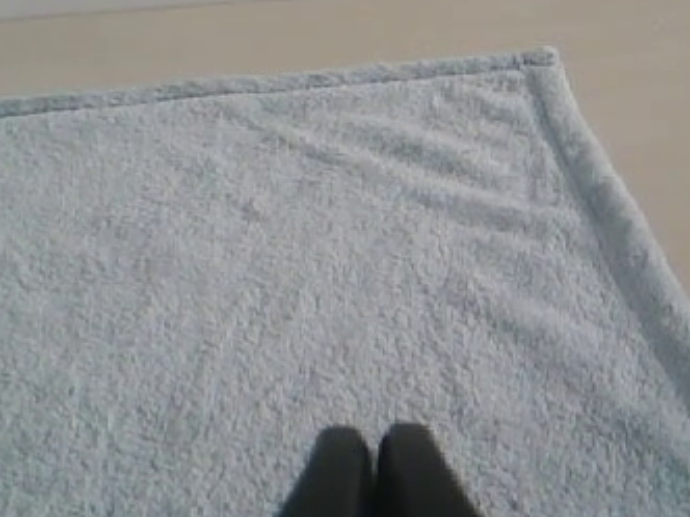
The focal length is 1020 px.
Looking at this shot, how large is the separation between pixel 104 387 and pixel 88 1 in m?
0.33

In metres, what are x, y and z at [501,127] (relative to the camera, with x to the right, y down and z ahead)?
(0.074, -0.062, 0.480)

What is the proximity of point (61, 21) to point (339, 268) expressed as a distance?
30.0 centimetres

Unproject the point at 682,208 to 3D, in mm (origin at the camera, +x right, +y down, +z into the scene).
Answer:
(138, -20, 414)

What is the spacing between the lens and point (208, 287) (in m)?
0.39

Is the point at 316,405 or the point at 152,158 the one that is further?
the point at 152,158

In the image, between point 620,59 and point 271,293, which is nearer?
point 271,293

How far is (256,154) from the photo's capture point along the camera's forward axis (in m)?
0.47

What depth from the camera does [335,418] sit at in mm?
335

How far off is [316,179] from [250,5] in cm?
20.5

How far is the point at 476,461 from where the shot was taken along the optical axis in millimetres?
318

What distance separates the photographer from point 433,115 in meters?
0.49

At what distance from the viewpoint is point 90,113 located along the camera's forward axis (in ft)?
1.69

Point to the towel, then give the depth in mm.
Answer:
[136, 314], 382 mm

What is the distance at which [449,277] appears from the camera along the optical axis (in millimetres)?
391

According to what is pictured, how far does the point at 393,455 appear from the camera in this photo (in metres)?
0.11

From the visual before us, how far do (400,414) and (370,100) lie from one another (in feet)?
0.70
